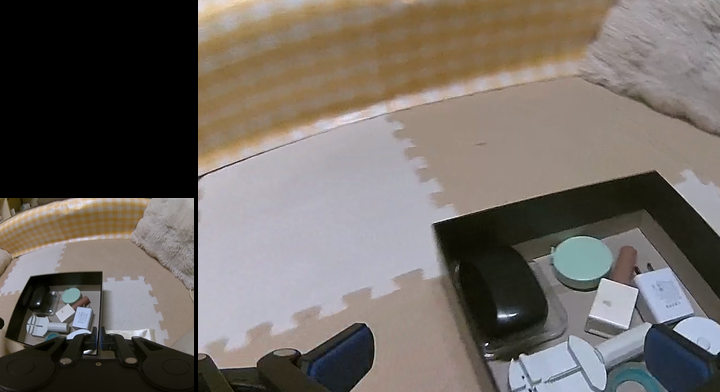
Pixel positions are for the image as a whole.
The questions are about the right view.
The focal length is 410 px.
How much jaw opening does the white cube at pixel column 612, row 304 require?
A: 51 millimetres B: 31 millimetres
B

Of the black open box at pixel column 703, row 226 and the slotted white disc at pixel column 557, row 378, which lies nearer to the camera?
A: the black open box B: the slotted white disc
B

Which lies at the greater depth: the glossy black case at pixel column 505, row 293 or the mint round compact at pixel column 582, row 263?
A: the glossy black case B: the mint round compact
B

